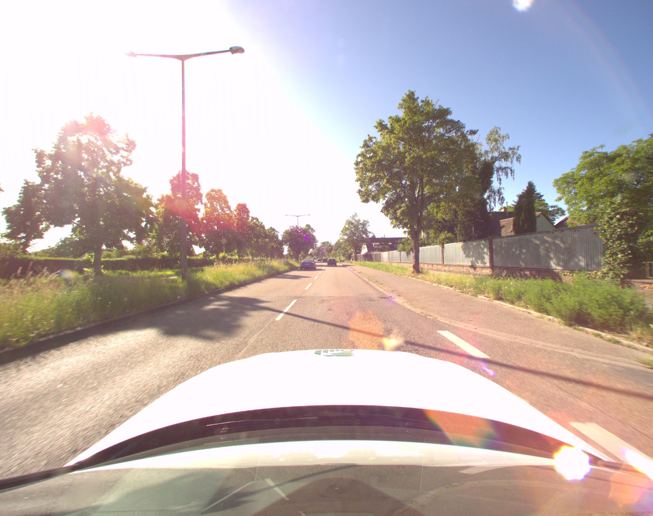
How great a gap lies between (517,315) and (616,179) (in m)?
28.3

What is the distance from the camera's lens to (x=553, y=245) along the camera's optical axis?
984 centimetres

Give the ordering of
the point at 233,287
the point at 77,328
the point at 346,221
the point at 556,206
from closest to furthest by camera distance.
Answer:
1. the point at 77,328
2. the point at 233,287
3. the point at 556,206
4. the point at 346,221

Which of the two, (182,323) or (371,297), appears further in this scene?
(371,297)

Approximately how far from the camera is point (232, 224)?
163 ft

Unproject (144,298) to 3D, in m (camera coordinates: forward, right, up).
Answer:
(7.32, -5.60, -1.24)

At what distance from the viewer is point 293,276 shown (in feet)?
66.5

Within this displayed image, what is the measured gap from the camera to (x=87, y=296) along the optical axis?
20.0 ft

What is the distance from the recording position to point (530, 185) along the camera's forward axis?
39.2 feet

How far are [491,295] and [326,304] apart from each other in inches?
205

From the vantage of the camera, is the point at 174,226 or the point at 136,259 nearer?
the point at 136,259

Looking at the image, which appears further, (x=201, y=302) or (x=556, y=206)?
(x=556, y=206)

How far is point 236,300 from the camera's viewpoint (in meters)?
9.14

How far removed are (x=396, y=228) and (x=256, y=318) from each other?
11703 mm

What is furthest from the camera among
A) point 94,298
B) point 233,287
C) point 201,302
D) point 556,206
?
point 556,206

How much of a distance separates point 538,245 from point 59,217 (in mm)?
31649

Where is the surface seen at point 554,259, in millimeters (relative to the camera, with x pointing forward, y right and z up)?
(9855, 9004, -124)

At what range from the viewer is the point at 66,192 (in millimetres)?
20286

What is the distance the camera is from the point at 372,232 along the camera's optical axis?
6096 cm

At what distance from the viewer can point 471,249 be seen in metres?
15.9

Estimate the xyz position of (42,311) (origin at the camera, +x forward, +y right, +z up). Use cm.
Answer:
(498, -588, -110)

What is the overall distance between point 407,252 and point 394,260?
844 centimetres

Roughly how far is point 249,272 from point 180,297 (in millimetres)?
8013
